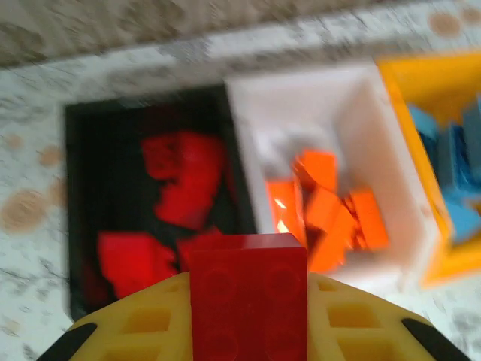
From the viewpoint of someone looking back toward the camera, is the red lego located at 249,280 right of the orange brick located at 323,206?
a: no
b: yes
b

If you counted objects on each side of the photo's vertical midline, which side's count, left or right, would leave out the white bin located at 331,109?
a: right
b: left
b

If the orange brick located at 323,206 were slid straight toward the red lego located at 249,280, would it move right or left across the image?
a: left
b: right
a

